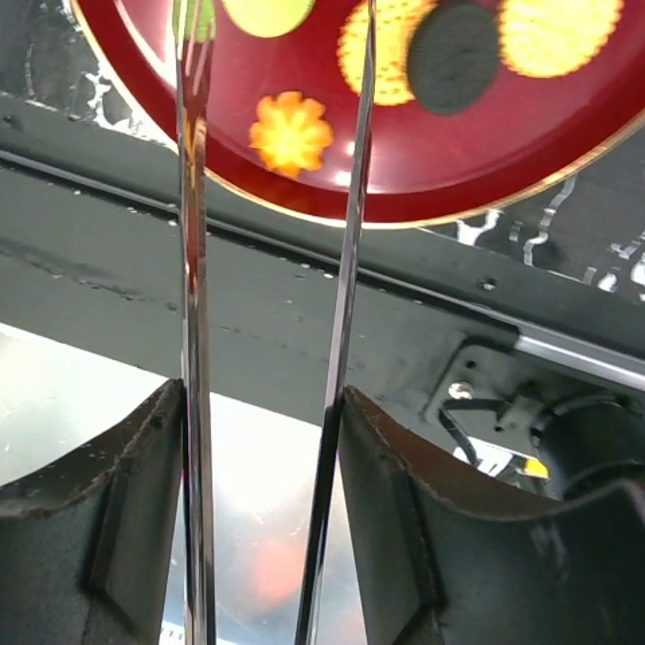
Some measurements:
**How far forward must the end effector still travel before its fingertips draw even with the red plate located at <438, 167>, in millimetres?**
162 mm

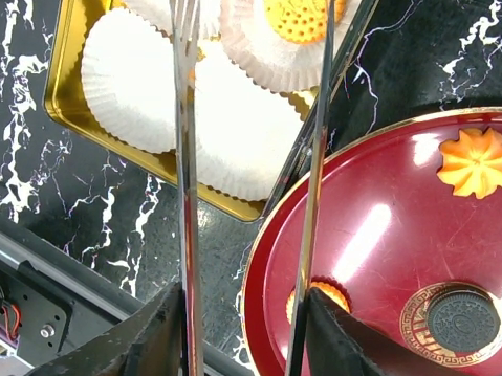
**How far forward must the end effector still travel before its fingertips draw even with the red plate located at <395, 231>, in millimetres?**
103 mm

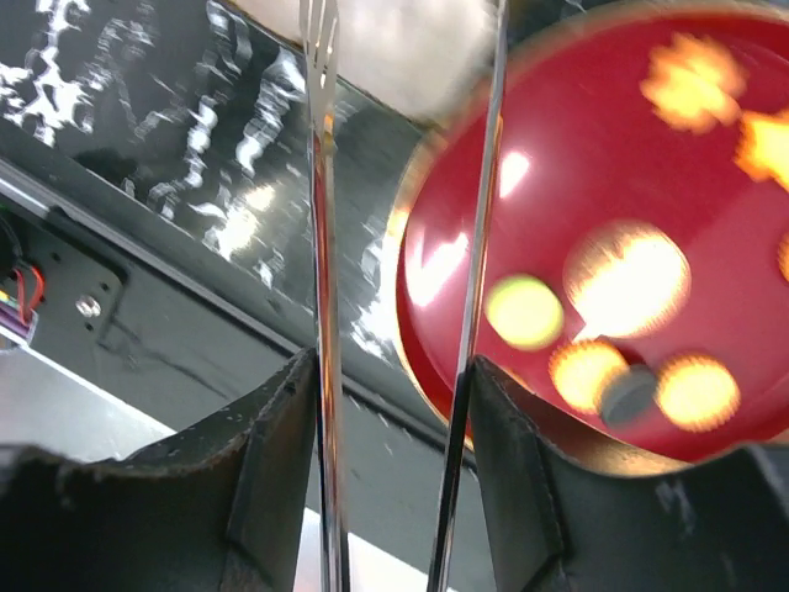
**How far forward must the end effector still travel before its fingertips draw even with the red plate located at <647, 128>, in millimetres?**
172 mm

